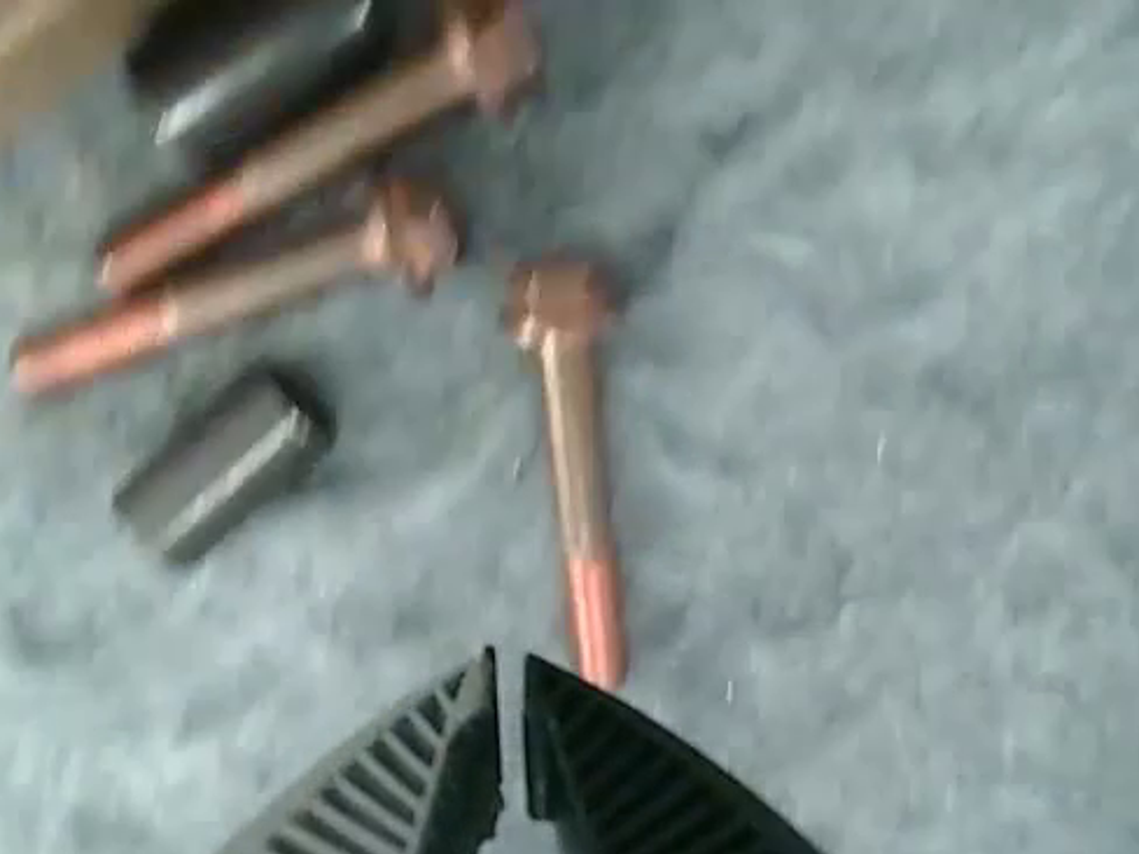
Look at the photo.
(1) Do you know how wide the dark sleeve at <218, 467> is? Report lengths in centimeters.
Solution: 1.8 cm
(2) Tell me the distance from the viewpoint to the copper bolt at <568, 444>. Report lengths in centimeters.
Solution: 17.1 cm
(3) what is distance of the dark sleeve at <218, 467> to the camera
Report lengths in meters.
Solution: 0.172 m
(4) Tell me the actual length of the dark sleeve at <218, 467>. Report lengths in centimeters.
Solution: 4.0 cm
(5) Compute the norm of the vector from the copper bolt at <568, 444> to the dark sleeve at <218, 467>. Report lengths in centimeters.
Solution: 5.7 cm
